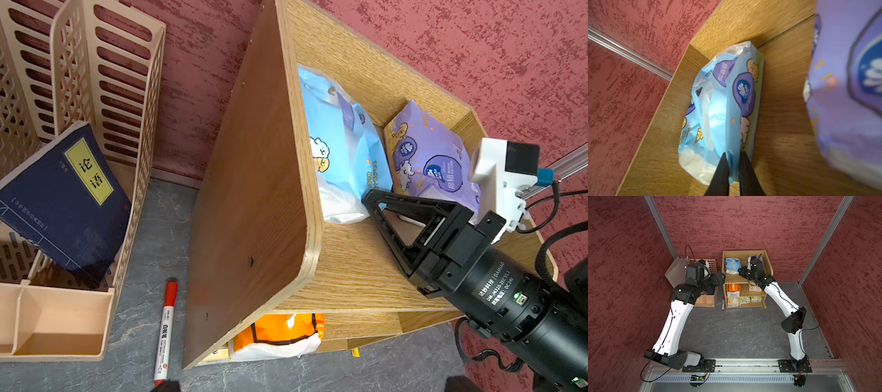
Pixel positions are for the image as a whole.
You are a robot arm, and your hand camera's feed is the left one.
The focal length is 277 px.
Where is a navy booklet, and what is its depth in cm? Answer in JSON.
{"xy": [64, 194], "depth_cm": 33.5}
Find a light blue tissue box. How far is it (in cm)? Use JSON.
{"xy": [342, 144], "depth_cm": 25.0}
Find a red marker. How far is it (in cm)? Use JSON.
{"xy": [166, 327], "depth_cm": 42.7}
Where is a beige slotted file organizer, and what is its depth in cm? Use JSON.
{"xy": [64, 327], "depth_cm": 37.3}
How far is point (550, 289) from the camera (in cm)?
20.2
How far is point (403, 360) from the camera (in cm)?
66.2
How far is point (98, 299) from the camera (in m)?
0.35
